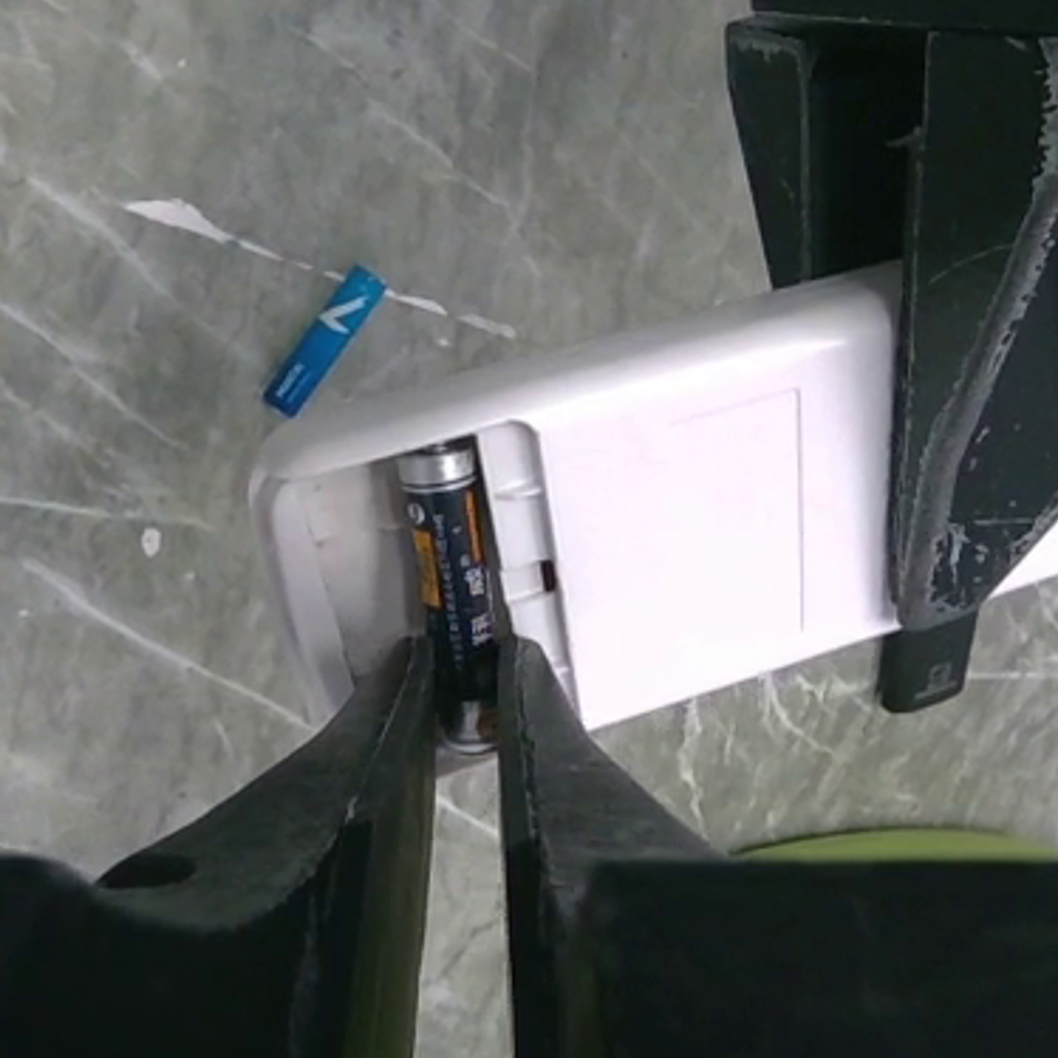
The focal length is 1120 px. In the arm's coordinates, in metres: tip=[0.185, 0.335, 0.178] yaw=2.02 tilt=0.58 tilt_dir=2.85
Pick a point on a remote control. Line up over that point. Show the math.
Remote control: at (711, 519)
Going straight down, the gripper lands at: (465, 664)
Offset right in the image: about 0.031 m
Offset up in the image: about 0.019 m
Image right, in the arm's axes = (cos(yaw), sin(yaw)) = (cos(2.02), sin(2.02)) = (-0.434, 0.901)
Image up, in the arm's axes = (-sin(yaw), cos(yaw)) = (-0.901, -0.434)
Move = offset right * image right + offset up * image up = 0.031 * (-0.434, 0.901) + 0.019 * (-0.901, -0.434) = (-0.031, 0.020) m
Goal = tip + move = (0.185, 0.335) + (-0.031, 0.020) = (0.154, 0.355) m
Distance to move = sqrt((-0.031)^2 + 0.020^2) = 0.037 m
Lined up to begin with (within 0.02 m)? 0.037 >= 0.02, so no
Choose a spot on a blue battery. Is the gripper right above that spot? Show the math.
Blue battery: at (329, 343)
Going straight down, the gripper lands at: (465, 664)
Offset right in the image: about 0.023 m (as if seen from straight overhead; perspective puts the point's pixel left of the landing spot)
Offset up in the image: about -0.002 m
Image right, in the arm's axes = (cos(yaw), sin(yaw)) = (cos(2.02), sin(2.02)) = (-0.434, 0.901)
Image up, in the arm's axes = (-sin(yaw), cos(yaw)) = (-0.901, -0.434)
Move = offset right * image right + offset up * image up = 0.023 * (-0.434, 0.901) + (-0.002) * (-0.901, -0.434) = (-0.008, 0.022) m
Goal = tip + move = (0.185, 0.335) + (-0.008, 0.022) = (0.177, 0.357) m
Distance to move = sqrt((-0.008)^2 + 0.022^2) = 0.023 m
Lined up (within 0.02 m)? 0.023 >= 0.02, so no
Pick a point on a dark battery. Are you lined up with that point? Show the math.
Dark battery: at (451, 575)
Going straight down, the gripper lands at: (465, 664)
Offset right in the image: about -0.003 m
Offset up in the image: about 0.016 m
Image right, in the arm's axes = (cos(yaw), sin(yaw)) = (cos(2.02), sin(2.02)) = (-0.434, 0.901)
Image up, in the arm's axes = (-sin(yaw), cos(yaw)) = (-0.901, -0.434)
Move = offset right * image right + offset up * image up = -0.003 * (-0.434, 0.901) + 0.016 * (-0.901, -0.434) = (-0.013, -0.010) m
Goal = tip + move = (0.185, 0.335) + (-0.013, -0.010) = (0.172, 0.325) m
Distance to move = sqrt((-0.013)^2 + (-0.010)^2) = 0.016 m
Lined up (within 0.02 m)? 0.016 < 0.02, so yes
